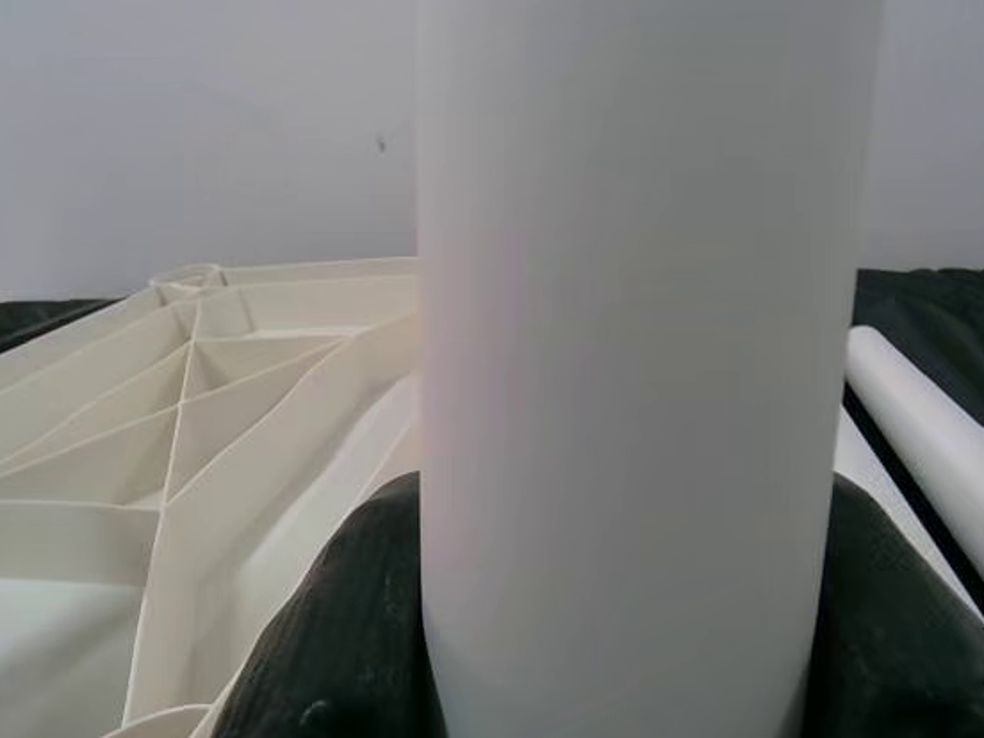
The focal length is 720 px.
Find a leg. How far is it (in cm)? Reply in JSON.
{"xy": [651, 357], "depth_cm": 5.4}
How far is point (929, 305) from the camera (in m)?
0.450
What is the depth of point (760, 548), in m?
0.057
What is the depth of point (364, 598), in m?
0.061
